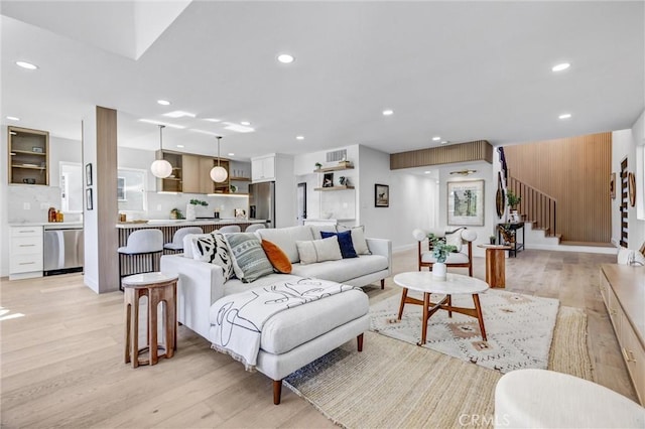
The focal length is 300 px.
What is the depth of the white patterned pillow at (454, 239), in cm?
459.4
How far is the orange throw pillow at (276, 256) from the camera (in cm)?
302.3
